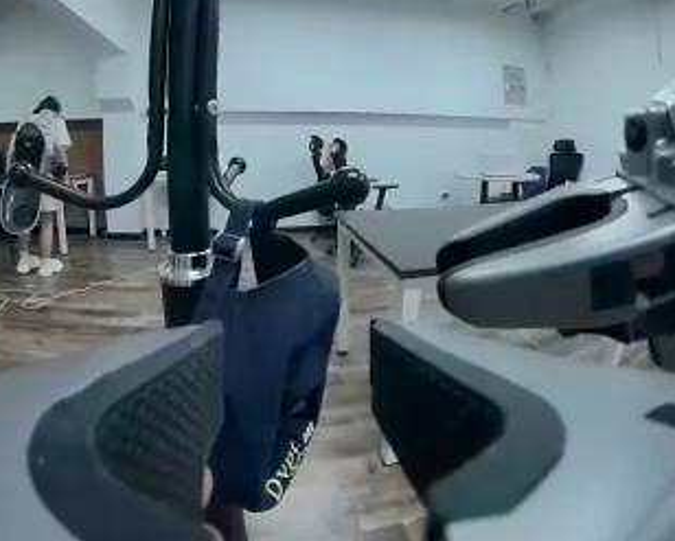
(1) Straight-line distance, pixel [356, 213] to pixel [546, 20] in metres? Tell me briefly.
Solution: Straight-line distance, pixel [356, 213] to pixel [546, 20]: 4.60 m.
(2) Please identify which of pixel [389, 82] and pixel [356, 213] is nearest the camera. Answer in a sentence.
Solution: Of pixel [356, 213] and pixel [389, 82], the one nearer the lens is pixel [356, 213].
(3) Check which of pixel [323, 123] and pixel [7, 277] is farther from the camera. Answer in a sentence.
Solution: Between pixel [323, 123] and pixel [7, 277], the greater distance from the camera belongs to pixel [323, 123].
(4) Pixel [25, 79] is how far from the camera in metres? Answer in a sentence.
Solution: In this image, the depth of pixel [25, 79] is roughly 2.34 m.
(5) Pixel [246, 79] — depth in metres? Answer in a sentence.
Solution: The range from the camera to pixel [246, 79] is 2.95 m.
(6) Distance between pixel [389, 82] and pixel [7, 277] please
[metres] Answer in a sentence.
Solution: The actual distance between pixel [389, 82] and pixel [7, 277] is close to 4.27 m.
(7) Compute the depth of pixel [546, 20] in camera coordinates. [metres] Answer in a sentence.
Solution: The image puts pixel [546, 20] at a depth of 3.40 m.
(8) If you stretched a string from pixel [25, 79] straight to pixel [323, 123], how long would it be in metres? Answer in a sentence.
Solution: The distance separating pixel [25, 79] and pixel [323, 123] is roughly 3.61 m.
